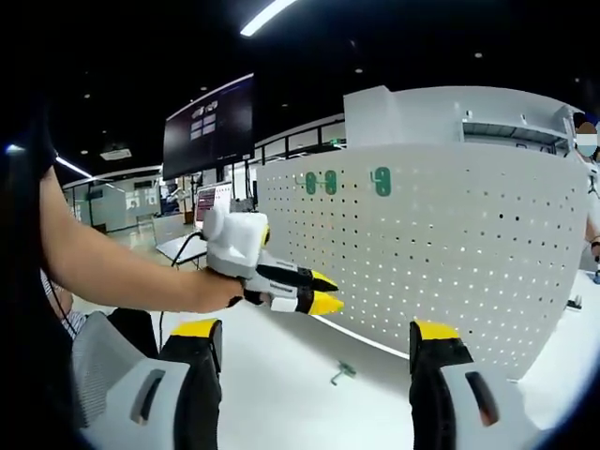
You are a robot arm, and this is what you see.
Does the gap between the lens and the dark monitor near [208, 127] exceed 100 cm? True or false?
False
Does the gap between the lens and the spot at [232, 219] exceed 30 cm? True or false?
False
Does the gap between the lens and the spot at [313, 326] exceed 20 cm? True or false?
True
Does the gap between the lens and the spot at [237, 365] exceed 53 cm? True or false?
False
Does the gap between the lens and the spot at [228, 285] exceed 12 cm? True or false?
True
Does the gap between the lens and the spot at [286, 285] exceed 30 cm? True or false?
False
quick q: the spot at [261, 224] under 13 cm from the cam? True or false?
False
